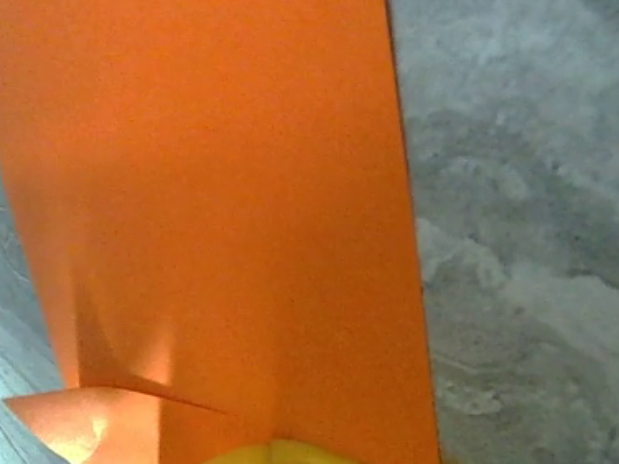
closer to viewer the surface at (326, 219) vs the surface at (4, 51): the surface at (326, 219)
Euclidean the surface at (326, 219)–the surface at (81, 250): 6.5 centimeters
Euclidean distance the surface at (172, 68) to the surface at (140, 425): 7.2 centimeters
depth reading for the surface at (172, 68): 8.4 centimeters
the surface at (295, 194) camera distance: 7.6 centimeters
